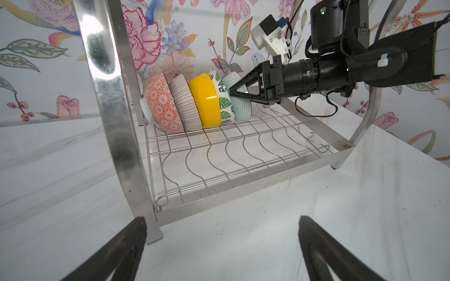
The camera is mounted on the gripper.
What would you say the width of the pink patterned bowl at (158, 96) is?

4.5 centimeters.

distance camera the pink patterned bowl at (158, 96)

26.0 centimeters.

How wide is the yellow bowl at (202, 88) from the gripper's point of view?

4.2 centimeters.

